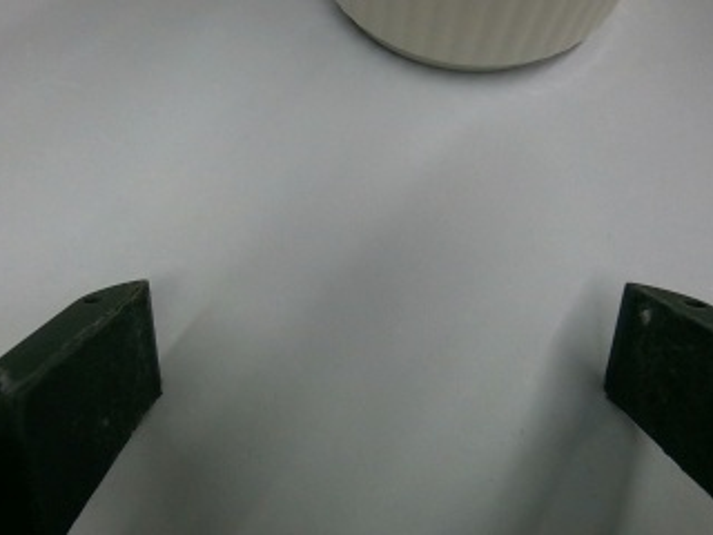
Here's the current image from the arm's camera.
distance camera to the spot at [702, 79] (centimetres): 13
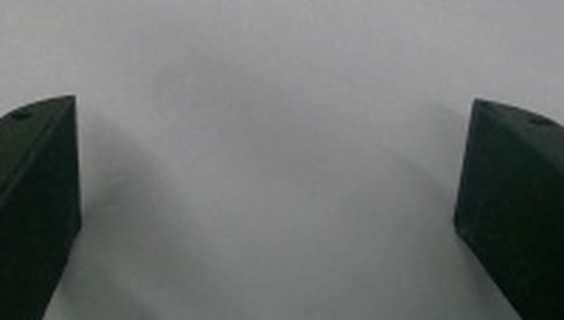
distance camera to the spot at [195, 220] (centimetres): 11
